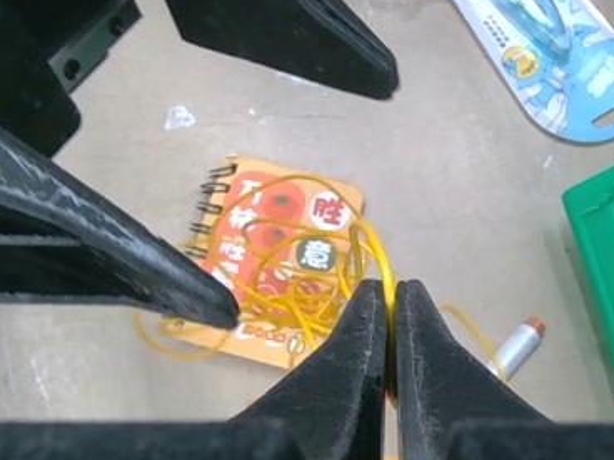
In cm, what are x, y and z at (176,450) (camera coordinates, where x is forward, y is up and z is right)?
(3.5, -1.0, -0.6)

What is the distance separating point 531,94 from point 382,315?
1.093 ft

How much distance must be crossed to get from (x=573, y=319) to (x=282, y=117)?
0.654ft

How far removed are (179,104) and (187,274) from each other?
0.295 m

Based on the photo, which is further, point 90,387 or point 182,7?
point 90,387

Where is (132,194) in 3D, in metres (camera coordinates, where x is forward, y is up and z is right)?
(0.418, 0.020, -0.095)

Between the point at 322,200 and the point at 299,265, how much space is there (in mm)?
38

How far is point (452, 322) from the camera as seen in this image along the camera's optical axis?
38.4cm

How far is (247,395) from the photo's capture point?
15.03 inches

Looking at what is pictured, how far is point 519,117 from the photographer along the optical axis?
41.5cm

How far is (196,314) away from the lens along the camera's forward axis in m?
0.162

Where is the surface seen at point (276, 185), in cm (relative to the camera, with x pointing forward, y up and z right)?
(40.1, 2.4, -1.6)

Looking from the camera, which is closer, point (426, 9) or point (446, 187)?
point (446, 187)

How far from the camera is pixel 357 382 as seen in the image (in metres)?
0.091

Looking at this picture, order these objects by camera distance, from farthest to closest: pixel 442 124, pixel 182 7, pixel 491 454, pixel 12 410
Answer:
pixel 442 124
pixel 12 410
pixel 182 7
pixel 491 454

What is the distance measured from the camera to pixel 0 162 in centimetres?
14.5

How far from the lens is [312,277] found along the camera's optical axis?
15.19 inches

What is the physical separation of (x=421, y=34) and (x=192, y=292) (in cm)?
32.3

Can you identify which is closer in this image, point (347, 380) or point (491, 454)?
point (491, 454)

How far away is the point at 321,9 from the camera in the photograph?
0.185 m

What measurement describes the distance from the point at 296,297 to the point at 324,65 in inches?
7.99

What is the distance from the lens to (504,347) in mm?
377

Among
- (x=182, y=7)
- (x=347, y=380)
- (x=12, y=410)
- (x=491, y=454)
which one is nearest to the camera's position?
(x=491, y=454)
